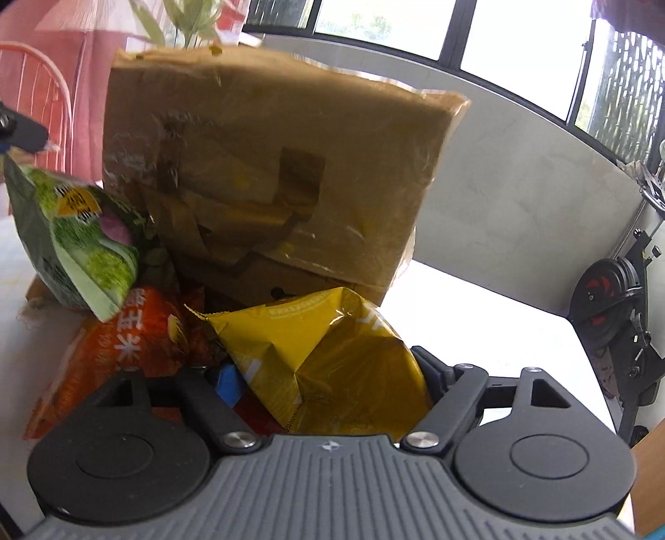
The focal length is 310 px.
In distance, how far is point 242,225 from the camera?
195mm

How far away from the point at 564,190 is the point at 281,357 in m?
1.69

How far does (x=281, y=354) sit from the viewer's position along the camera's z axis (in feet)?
0.34

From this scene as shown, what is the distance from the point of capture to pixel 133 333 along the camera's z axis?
0.468ft

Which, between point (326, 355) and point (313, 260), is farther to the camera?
point (313, 260)

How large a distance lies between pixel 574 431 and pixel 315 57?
5.154ft

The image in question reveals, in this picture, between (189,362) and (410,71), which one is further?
(410,71)

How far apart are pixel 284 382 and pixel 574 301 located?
1.78 m

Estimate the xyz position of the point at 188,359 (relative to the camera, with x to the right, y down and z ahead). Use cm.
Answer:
(-8.3, 5.1, 16.0)

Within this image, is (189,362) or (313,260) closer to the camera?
(189,362)

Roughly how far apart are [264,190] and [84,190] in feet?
0.41

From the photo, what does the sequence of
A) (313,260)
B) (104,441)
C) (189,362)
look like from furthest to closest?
(313,260) > (189,362) > (104,441)

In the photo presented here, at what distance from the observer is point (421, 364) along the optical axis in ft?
0.35

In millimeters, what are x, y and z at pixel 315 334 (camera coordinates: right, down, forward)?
(-6, 23, 108)

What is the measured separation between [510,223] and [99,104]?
166.2 centimetres

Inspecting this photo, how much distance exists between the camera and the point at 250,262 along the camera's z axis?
209mm

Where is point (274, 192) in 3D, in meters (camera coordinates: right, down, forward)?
(-0.035, -0.047, 0.184)

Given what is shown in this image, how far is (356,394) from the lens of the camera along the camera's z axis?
10.7 cm

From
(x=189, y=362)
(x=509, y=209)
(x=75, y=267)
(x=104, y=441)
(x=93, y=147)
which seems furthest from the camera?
(x=509, y=209)

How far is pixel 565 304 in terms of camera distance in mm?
1470

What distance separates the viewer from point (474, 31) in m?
1.09

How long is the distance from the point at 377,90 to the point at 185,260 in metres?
0.18

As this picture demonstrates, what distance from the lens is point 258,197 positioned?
18.8 cm
